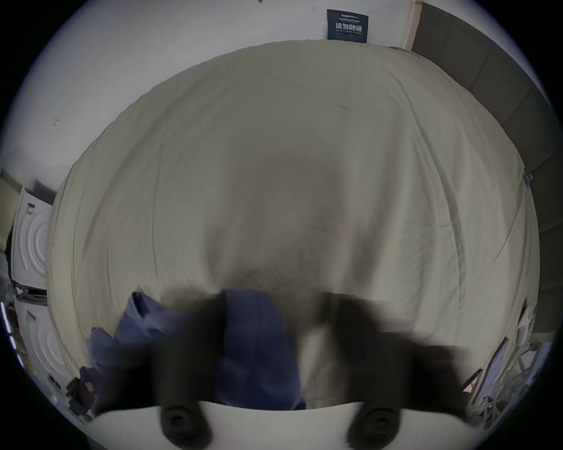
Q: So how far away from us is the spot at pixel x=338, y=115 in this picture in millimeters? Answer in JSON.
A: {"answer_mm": 153}
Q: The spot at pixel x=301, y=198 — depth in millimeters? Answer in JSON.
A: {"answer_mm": 131}
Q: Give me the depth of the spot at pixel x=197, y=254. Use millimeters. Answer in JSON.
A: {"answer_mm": 128}
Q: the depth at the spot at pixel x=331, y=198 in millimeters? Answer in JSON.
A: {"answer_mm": 129}
